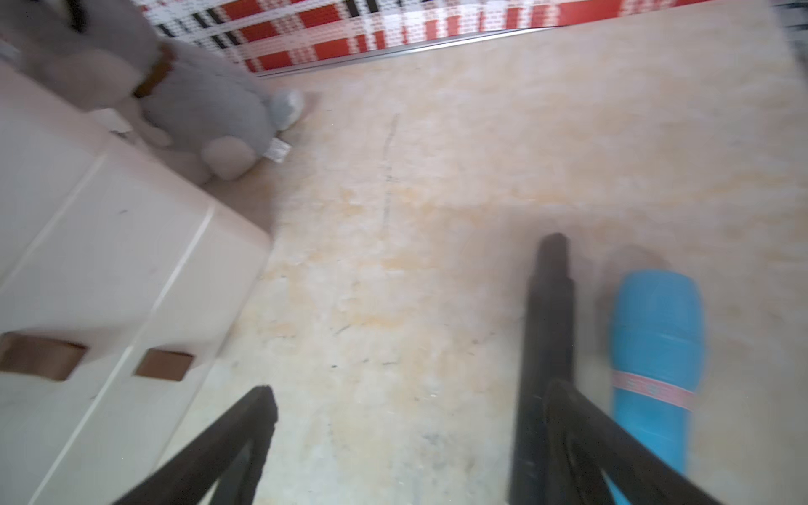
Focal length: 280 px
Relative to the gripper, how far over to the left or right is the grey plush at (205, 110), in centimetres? 22.5 centimetres left
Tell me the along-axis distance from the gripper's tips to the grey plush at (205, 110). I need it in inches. 11.0 inches
